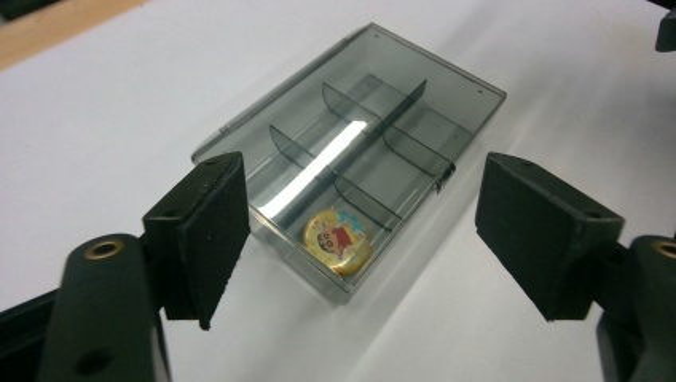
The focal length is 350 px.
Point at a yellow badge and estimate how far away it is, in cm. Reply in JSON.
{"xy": [337, 239], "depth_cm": 22.1}
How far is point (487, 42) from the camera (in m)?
0.35
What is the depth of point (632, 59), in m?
0.35
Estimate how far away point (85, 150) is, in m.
0.26
